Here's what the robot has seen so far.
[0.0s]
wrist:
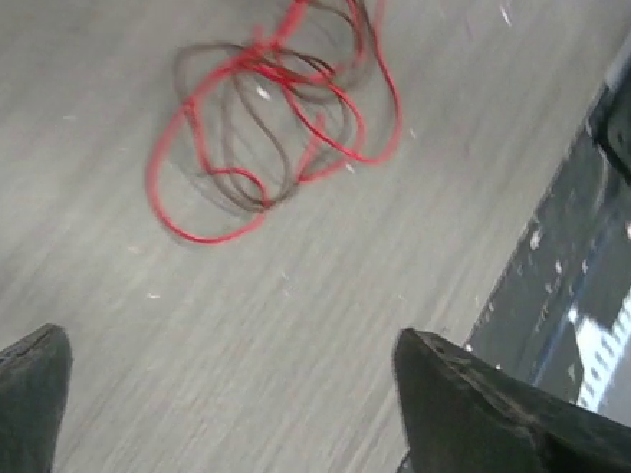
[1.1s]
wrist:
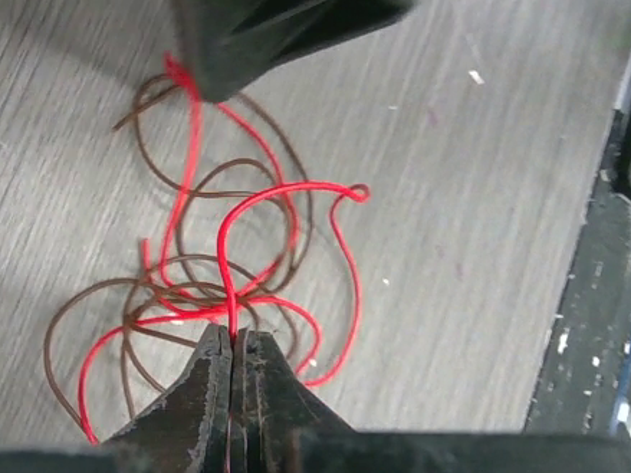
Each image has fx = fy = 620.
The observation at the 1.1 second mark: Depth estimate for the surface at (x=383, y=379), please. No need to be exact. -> 27 centimetres.
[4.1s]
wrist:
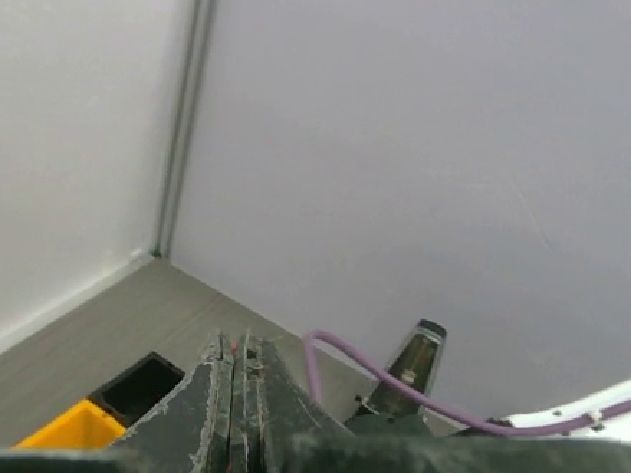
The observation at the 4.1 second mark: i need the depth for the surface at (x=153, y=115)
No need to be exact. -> 97 centimetres.
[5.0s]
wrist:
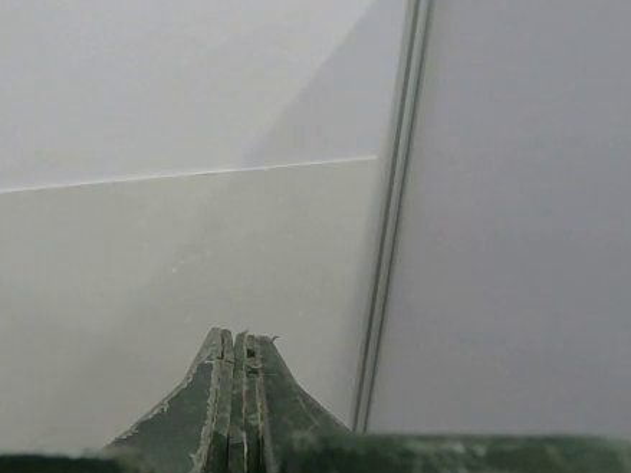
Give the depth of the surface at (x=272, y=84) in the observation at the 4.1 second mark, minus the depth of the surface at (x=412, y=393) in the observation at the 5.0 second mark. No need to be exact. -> -20 centimetres.
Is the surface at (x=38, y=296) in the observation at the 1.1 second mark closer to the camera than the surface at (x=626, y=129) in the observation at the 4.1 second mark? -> Yes.
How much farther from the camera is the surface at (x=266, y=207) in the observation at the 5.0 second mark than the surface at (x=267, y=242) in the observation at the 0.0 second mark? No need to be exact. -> 57 centimetres.
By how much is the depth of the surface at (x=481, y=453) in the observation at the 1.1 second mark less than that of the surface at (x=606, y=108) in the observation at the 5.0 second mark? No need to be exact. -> 85 centimetres.
